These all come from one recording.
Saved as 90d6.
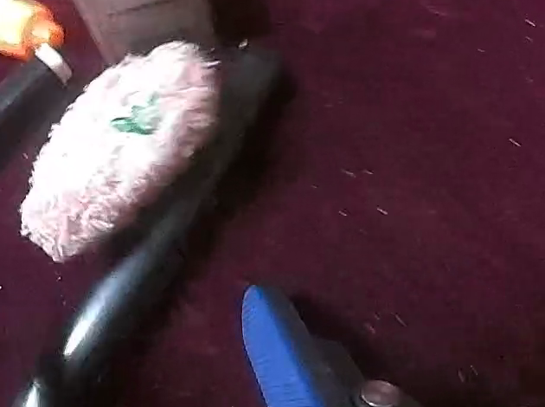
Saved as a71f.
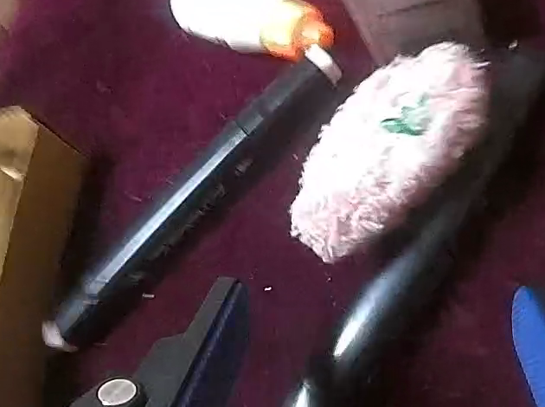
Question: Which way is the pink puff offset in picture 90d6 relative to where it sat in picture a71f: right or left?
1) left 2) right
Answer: 1

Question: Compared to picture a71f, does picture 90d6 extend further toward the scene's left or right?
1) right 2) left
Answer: 1

